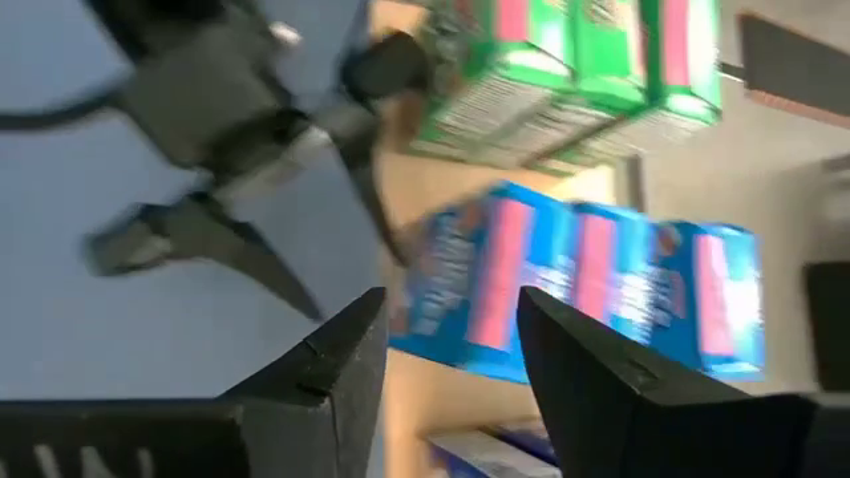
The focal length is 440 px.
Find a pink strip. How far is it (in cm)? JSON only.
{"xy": [511, 214], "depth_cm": 16.4}
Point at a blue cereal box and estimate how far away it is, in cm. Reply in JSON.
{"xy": [492, 251], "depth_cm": 16.2}
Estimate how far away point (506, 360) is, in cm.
16.0
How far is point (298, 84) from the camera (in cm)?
41.4
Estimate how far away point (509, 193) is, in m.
0.165
